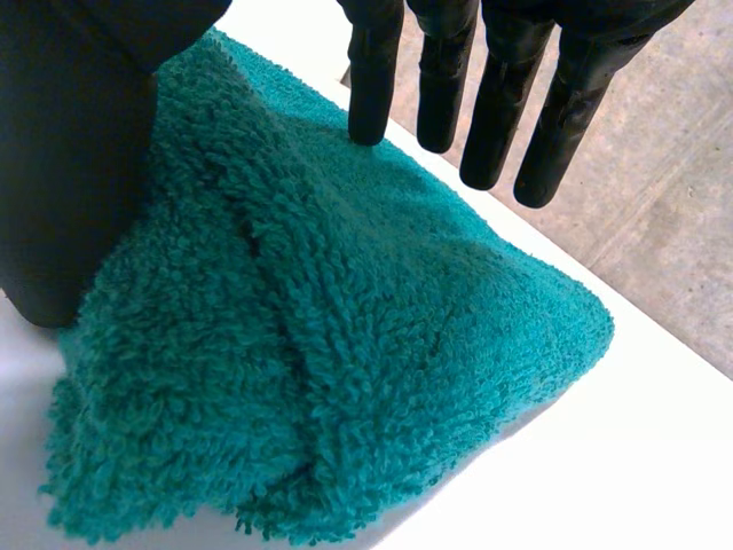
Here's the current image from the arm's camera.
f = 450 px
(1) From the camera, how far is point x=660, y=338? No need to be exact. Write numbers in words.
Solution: forty-nine centimetres
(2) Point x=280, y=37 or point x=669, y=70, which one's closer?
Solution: point x=669, y=70
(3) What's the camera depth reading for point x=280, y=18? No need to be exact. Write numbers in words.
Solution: seventy-three centimetres
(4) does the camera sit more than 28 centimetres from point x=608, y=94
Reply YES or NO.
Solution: YES
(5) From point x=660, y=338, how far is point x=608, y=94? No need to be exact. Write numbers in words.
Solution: thirty-four centimetres
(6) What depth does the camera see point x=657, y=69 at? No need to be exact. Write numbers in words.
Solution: fifty-seven centimetres
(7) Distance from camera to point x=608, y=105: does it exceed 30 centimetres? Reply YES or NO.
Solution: YES
